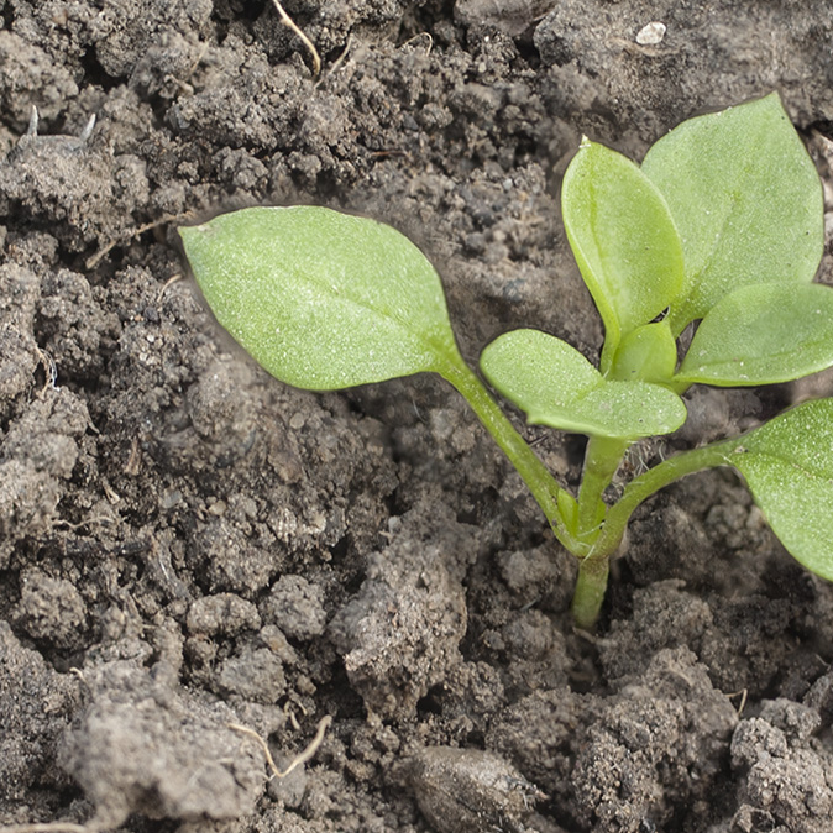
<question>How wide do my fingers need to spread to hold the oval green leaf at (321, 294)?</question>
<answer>0.009 m</answer>
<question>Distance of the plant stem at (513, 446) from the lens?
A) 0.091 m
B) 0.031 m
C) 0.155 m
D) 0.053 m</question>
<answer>A)</answer>
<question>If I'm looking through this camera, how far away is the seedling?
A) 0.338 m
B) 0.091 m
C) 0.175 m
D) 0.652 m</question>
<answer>B)</answer>
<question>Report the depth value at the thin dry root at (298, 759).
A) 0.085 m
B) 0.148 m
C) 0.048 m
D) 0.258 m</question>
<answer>A)</answer>
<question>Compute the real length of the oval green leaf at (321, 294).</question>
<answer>0.015 m</answer>
